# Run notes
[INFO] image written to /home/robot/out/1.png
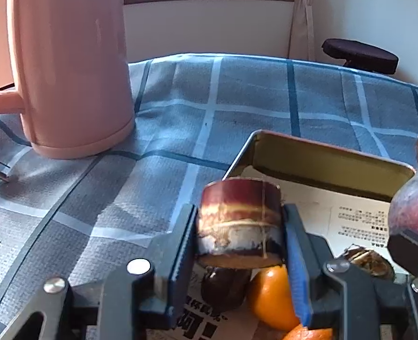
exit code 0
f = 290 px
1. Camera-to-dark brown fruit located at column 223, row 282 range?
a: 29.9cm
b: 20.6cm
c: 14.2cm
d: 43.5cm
c
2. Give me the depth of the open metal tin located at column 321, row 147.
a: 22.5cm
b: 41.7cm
a
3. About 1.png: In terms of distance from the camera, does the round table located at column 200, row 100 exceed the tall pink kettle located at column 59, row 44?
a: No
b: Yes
b
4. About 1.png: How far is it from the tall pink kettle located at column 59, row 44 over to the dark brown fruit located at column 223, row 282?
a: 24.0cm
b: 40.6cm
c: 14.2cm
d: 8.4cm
a
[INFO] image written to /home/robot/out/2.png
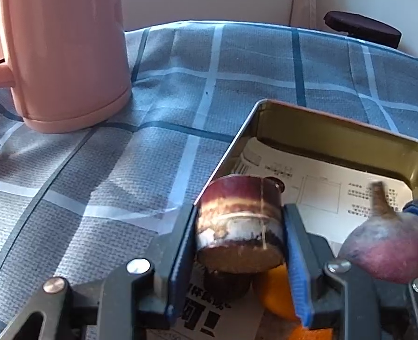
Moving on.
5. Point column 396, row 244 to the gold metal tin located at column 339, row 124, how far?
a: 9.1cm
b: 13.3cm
b
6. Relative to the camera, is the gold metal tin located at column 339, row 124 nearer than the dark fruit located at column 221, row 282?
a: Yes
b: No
b
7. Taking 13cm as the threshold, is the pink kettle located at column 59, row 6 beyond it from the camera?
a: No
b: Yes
b
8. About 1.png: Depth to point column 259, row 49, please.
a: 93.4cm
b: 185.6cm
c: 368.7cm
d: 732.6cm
b
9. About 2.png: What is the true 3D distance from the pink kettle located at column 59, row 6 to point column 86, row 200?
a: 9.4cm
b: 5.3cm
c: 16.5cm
c
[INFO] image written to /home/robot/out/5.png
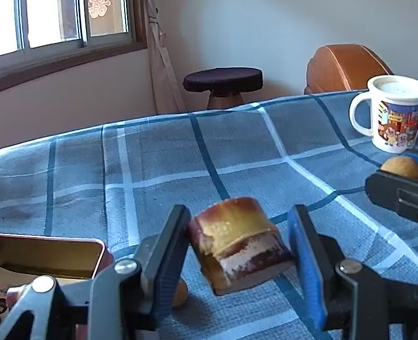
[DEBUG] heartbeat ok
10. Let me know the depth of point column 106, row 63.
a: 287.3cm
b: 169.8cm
b
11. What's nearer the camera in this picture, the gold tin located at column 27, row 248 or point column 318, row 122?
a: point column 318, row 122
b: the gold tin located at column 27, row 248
b
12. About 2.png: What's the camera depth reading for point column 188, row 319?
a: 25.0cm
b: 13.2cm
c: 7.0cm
b
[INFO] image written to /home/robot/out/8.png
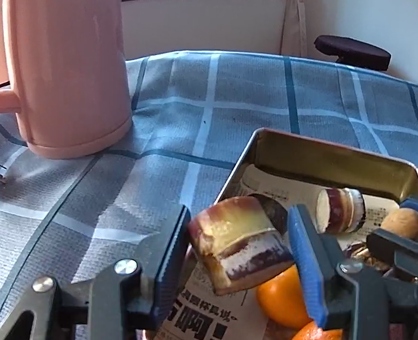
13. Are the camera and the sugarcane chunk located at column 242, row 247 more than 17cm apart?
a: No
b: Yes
a
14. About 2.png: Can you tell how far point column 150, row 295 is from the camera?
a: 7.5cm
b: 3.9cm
a
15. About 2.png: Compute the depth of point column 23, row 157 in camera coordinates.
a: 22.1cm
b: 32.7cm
a
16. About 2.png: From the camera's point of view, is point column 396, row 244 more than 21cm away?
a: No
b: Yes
a
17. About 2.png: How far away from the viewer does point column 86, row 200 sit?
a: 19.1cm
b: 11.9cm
a
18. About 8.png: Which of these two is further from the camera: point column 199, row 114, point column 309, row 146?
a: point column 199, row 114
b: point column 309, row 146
a
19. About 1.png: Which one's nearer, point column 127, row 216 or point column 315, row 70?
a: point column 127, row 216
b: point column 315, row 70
a
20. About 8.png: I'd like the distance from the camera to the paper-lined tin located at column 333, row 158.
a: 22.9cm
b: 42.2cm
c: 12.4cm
a
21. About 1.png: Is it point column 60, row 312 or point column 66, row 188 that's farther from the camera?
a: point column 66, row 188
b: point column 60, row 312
a
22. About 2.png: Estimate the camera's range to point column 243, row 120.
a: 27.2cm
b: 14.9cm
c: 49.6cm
a
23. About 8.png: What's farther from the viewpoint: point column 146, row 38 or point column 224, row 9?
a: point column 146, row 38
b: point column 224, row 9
b
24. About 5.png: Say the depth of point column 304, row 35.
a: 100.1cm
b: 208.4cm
b
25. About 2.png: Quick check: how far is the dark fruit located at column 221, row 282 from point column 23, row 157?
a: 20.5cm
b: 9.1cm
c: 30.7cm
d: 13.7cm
a
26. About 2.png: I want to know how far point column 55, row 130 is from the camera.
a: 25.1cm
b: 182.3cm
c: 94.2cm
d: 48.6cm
a
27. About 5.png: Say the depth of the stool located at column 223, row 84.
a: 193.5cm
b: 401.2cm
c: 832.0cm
a
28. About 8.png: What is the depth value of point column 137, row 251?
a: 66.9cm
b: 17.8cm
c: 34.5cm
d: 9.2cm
d
